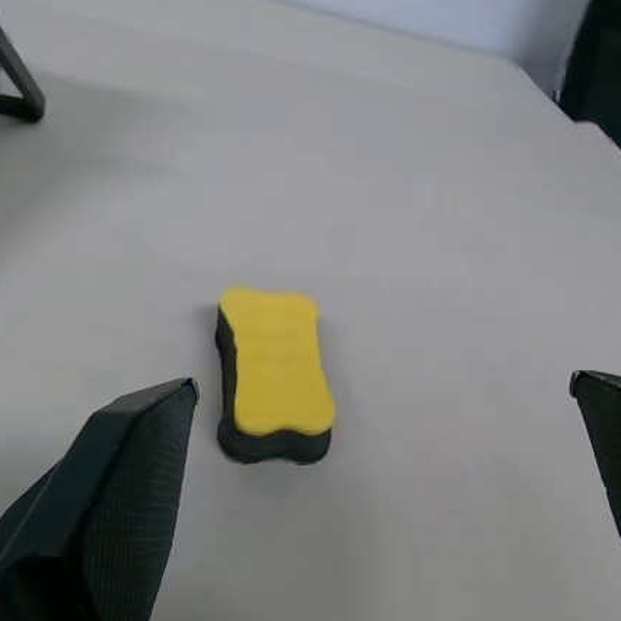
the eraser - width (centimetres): 3.3
